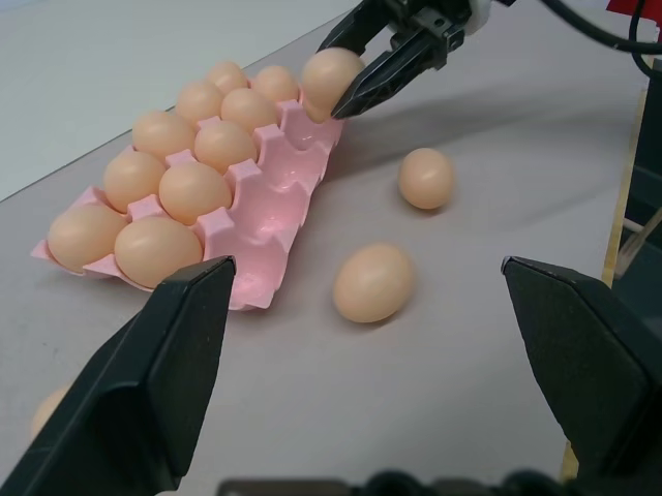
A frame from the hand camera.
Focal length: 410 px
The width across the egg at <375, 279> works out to 45 millimetres.
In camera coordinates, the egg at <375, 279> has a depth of 197 millimetres.
